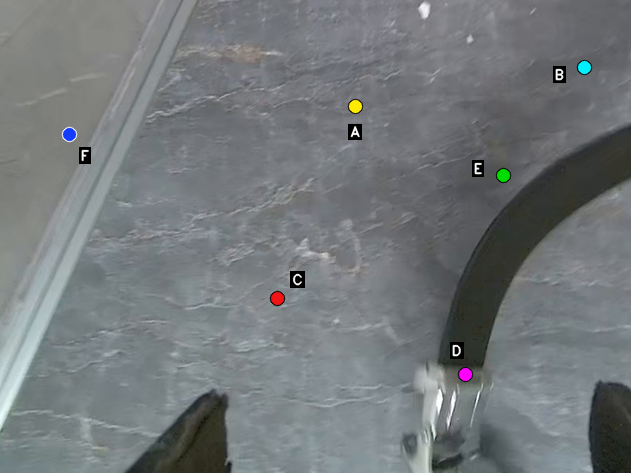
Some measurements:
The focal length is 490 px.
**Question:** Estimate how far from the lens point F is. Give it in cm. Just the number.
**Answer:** 37.4

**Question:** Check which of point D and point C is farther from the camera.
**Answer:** point C

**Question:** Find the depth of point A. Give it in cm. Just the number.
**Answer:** 28.4

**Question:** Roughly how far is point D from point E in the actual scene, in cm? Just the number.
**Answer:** 9.6

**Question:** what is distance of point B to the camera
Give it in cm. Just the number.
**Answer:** 24.1

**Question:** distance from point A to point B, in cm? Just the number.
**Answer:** 13.2

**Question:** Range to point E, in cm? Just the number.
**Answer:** 24.9

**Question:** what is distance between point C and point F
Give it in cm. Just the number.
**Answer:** 20.1

